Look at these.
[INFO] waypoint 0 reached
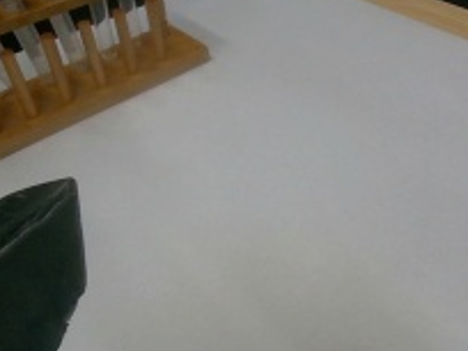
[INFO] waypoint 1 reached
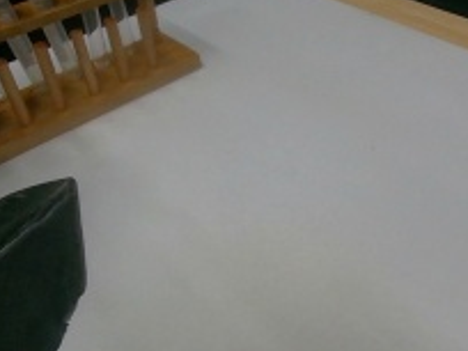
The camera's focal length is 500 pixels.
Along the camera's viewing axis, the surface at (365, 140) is 381 mm out.
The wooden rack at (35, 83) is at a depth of 441 mm.
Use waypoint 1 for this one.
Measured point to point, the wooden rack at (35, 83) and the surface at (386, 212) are 312 mm apart.
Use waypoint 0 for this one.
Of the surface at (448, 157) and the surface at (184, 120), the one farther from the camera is the surface at (184, 120).
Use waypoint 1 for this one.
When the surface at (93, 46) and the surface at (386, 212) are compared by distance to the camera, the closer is the surface at (386, 212).
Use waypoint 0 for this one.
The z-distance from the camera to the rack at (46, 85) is 437 mm.
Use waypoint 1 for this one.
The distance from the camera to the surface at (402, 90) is 423 mm.
